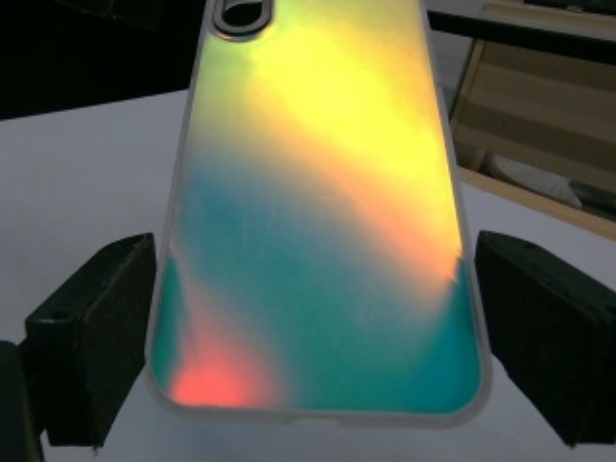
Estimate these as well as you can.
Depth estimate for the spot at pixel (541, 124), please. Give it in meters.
1.319 meters
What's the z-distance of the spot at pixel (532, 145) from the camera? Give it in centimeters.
135.9 centimeters
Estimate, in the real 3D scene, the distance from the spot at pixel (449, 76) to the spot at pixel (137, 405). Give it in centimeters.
146.0 centimeters
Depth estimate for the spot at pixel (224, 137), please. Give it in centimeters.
10.0 centimeters
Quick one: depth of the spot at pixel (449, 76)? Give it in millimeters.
1403 millimeters
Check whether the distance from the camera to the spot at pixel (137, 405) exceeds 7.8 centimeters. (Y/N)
Y
